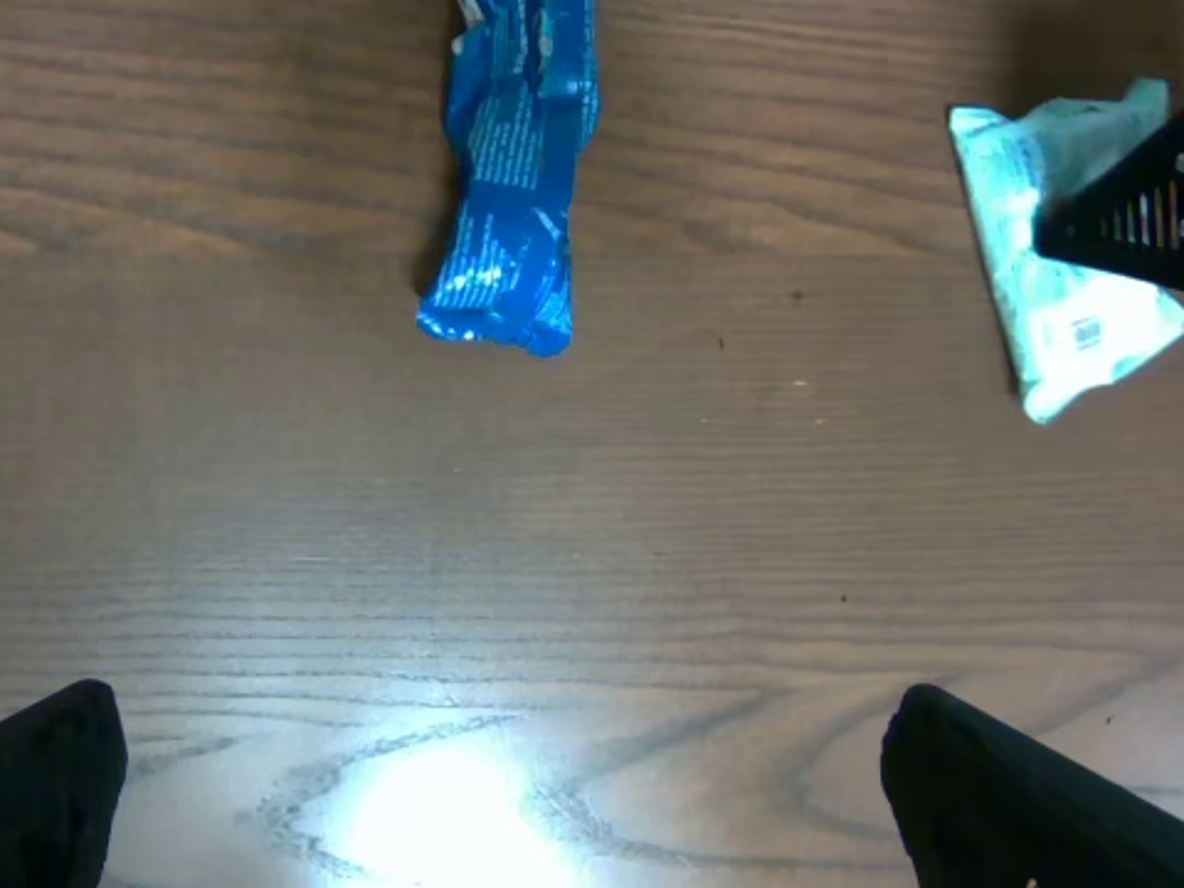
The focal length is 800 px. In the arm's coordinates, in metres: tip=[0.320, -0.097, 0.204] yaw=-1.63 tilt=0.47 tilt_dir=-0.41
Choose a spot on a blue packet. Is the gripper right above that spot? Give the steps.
Blue packet: pixel (524, 72)
Going straight down, the gripper lands at: (402, 524)
Offset right in the image ~ 0.040 m
Offset up in the image ~ 0.162 m
Image right, in the arm's axes = (cos(yaw), sin(yaw)) = (cos(-1.63), sin(-1.63)) = (-0.059, -0.998)
Image up, in the arm's axes = (-sin(yaw), cos(yaw)) = (0.998, -0.059)
Move = offset right * image right + offset up * image up = 0.040 * (-0.059, -0.998) + 0.162 * (0.998, -0.059) = (0.159, -0.049) m
Target = tip + move = (0.320, -0.097) + (0.159, -0.049) = (0.479, -0.146) m
Distance to move = sqrt(0.159**2 + (-0.049)**2) = 0.166 m
Lined up (within 0.02 m)? 0.166 >= 0.02, so no
